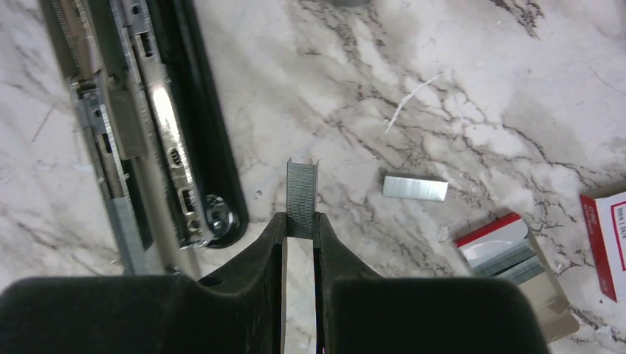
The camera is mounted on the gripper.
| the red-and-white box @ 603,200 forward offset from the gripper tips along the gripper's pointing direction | 18 millimetres. |
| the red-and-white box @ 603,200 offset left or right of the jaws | Right by 160 millimetres. |
